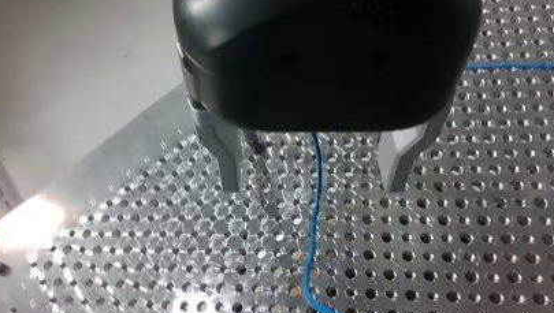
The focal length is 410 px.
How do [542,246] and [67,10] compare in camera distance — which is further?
[67,10]

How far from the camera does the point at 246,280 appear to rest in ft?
1.05

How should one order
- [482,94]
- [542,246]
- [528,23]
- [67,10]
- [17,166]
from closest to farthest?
[542,246]
[482,94]
[528,23]
[17,166]
[67,10]

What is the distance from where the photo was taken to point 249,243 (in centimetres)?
33.4

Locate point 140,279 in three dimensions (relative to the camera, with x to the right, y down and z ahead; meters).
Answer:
(-0.111, 0.100, 0.336)

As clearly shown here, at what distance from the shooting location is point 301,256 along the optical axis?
0.32 m

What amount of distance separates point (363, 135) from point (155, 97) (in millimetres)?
1077

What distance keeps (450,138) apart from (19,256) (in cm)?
38.4

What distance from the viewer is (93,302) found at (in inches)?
13.15

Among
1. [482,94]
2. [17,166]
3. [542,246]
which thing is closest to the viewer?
[542,246]

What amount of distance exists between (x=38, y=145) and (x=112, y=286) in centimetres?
118.0

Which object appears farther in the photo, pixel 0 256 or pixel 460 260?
pixel 0 256

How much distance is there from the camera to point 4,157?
1336mm

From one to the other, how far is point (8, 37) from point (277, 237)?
1.69 metres

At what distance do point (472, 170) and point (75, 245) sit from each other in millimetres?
338

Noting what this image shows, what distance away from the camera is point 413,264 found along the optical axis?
12.00 inches

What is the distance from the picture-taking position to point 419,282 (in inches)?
11.76

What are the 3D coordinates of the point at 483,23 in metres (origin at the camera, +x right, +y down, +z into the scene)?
(0.196, -0.126, 0.398)

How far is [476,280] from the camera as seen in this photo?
0.29 m

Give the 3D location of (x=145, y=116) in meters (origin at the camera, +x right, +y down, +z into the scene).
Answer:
(-0.130, -0.039, 0.413)

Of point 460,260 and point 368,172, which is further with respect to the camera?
point 368,172

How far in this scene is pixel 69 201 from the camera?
382 mm

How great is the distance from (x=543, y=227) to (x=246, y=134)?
0.24m
